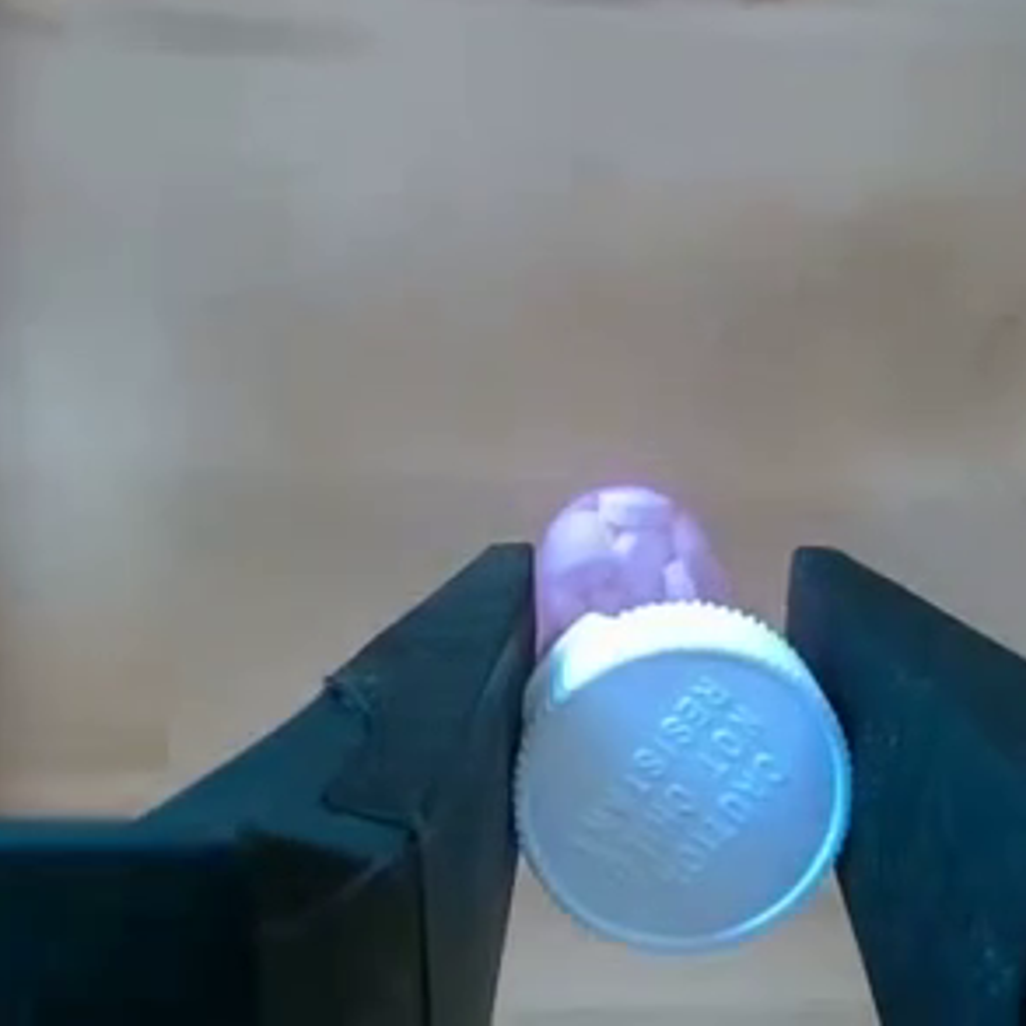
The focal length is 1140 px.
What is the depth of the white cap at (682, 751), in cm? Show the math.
Physical size ~ 2.6 cm
Opposite edges: (682, 604), (682, 950)
Apparent size = 950 - 604 = 346 px
Depth = focal length * physical size / apparent size = 1140 * 2.6 / 346 = 8.6 cm
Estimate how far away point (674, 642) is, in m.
0.08
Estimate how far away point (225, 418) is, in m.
0.16
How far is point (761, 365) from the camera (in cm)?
16.6
